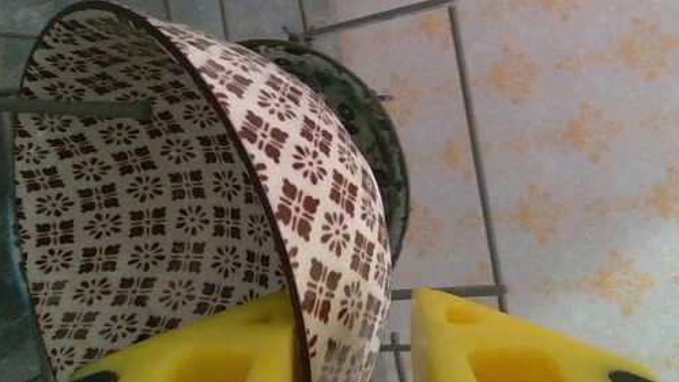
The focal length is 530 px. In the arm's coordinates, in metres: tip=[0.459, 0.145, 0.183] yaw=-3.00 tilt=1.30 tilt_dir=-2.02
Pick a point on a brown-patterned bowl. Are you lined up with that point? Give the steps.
Brown-patterned bowl: at (176, 215)
Spot straight below the gripper: (364, 315)
Gap right in the picture ~ 0.028 m (measured parallel to the ground, though from here the point appears left of the landing spot)
Gap up in the picture ~ 0.036 m
Picture right, in the arm's axes = (cos(yaw), sin(yaw)) = (cos(-3.00), sin(-3.00)) = (-0.990, -0.141)
Picture up, in the arm's axes = (-sin(yaw), cos(yaw)) = (0.141, -0.990)
Move = gap right * picture right + gap up * picture up = 0.028 * (-0.990, -0.141) + 0.036 * (0.141, -0.990) = (-0.023, -0.040) m
New position = tip + move = (0.459, 0.145) + (-0.023, -0.040) = (0.436, 0.105) m
Distance to move = sqrt((-0.023)**2 + (-0.040)**2) = 0.046 m
Lined up (within 0.02 m)? 0.046 >= 0.02, so no
